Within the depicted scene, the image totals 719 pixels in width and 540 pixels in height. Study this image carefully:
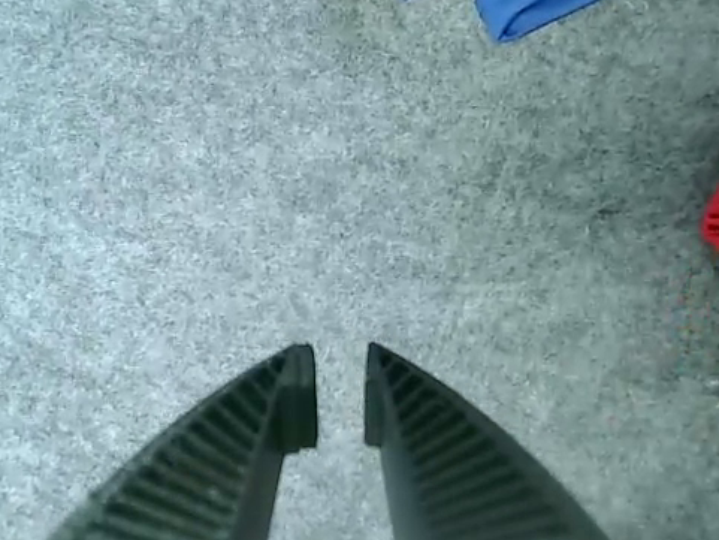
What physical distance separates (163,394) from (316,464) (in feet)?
0.18

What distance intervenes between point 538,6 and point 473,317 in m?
0.10

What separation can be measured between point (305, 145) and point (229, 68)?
0.111 ft

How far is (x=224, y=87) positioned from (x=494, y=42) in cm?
8.6

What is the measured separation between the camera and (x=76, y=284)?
21.9 cm

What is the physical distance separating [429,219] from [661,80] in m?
0.08

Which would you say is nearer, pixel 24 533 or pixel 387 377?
pixel 387 377

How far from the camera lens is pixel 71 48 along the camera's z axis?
0.21m

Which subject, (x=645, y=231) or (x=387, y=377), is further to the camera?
(x=645, y=231)

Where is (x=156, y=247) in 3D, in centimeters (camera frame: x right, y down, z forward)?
(-6.6, -0.7, 21.9)

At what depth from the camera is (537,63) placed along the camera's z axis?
0.21m

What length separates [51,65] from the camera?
0.693ft

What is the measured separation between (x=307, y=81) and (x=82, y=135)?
74mm

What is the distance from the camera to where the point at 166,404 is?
8.83 inches

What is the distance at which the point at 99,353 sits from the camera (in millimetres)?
221

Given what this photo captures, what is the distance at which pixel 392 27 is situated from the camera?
210 mm

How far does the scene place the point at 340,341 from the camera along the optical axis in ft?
0.74

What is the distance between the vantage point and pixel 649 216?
8.92 inches

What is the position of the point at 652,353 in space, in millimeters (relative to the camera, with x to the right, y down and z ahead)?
(99, 28, 234)

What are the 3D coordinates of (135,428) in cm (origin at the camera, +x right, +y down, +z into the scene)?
(-7.4, 5.2, 22.5)

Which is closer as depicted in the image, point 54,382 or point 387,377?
point 387,377
